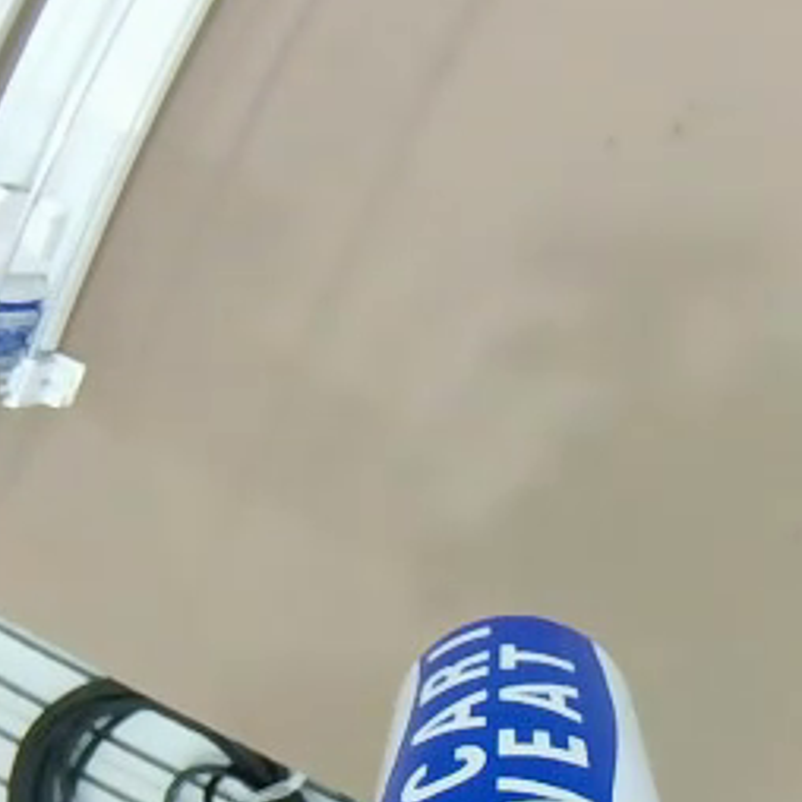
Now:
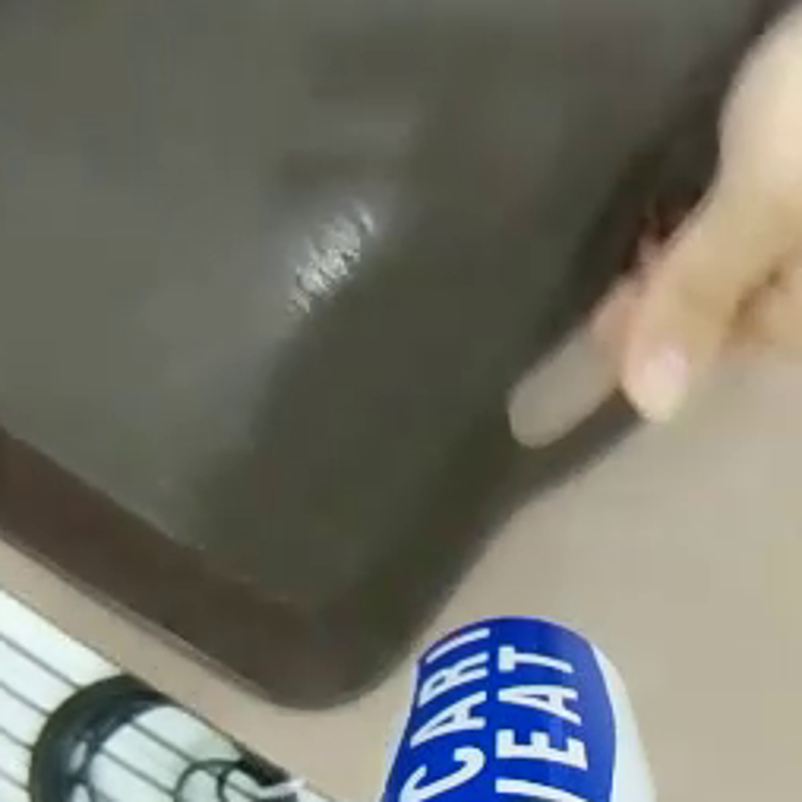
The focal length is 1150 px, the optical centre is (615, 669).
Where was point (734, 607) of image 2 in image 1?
[737, 423]
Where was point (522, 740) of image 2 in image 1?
moved
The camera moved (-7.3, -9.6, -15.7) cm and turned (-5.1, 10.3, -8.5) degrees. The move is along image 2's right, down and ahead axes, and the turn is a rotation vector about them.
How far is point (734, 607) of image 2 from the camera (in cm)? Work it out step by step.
In image 1: (737, 423)
Lens distortion: small
With the camera's turn undone = (737, 423) rotated by (5.1, -10.3, 8.5) degrees = (574, 321)
Parallax in y = 321 − 607 = -286 px
Pixels from centre = 321 − 669 = -348 px
Depth = (focal length × move down − pixels from centre × move ahead) ÷ parallax = (1150 × (-9.6) − (-348) × (-15.7)) ÷ (-286) = (-11040 − 5463.6) ÷ (-286) = -16503.6 ÷ (-286) = 57.7 cm
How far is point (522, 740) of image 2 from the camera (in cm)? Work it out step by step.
In image 1: it moved, so can't triangulate
Estimated depth ≈ 16.9 cm
